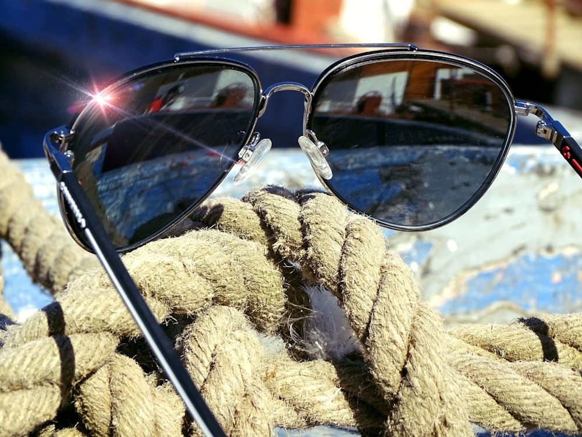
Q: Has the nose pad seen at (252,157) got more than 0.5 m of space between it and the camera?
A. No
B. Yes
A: A
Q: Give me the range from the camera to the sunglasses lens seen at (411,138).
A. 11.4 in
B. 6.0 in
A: A
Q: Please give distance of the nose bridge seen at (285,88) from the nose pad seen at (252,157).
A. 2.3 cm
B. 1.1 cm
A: A
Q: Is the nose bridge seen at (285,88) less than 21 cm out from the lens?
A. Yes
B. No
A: B
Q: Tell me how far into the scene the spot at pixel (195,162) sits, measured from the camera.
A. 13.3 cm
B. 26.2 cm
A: B
